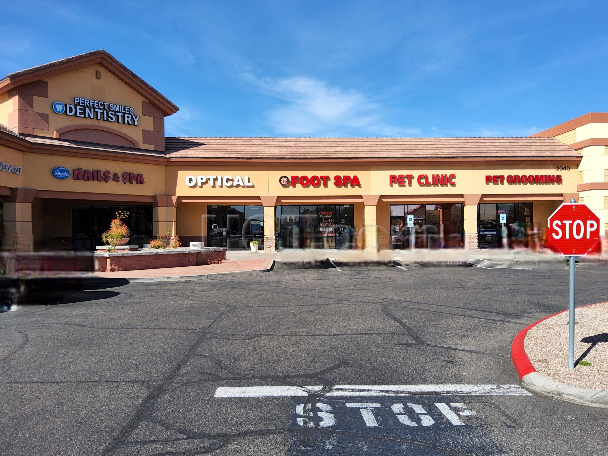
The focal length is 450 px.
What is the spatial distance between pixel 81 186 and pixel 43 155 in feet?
7.78

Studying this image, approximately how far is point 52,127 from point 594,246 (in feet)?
86.5

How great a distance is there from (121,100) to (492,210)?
25.6 m

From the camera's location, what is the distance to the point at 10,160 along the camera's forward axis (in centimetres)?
2201

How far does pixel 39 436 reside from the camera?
409 centimetres

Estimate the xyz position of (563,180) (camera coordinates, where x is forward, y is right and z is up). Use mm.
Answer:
(29302, 17329, 3191)

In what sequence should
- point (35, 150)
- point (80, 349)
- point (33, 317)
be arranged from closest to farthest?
point (80, 349) < point (33, 317) < point (35, 150)

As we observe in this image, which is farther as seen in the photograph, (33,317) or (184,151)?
(184,151)

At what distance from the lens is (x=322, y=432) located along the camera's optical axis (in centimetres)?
407

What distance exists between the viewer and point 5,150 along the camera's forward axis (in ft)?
70.5

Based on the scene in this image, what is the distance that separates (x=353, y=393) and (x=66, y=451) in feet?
9.35

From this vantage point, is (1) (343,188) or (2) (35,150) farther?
(1) (343,188)

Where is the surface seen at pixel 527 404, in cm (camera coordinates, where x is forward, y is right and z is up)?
(465, 239, -189)

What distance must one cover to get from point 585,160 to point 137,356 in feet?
102

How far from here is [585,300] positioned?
35.6ft

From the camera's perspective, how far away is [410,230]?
30.8 metres

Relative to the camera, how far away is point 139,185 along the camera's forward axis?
27.4 meters

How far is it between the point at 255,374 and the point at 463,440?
9.02 feet

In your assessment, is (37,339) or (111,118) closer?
(37,339)

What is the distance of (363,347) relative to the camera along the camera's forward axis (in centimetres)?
691

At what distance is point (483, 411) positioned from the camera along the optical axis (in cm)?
451

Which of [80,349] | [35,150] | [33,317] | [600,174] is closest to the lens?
[80,349]

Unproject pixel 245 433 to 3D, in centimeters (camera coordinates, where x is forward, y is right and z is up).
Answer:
(406, -53, -189)
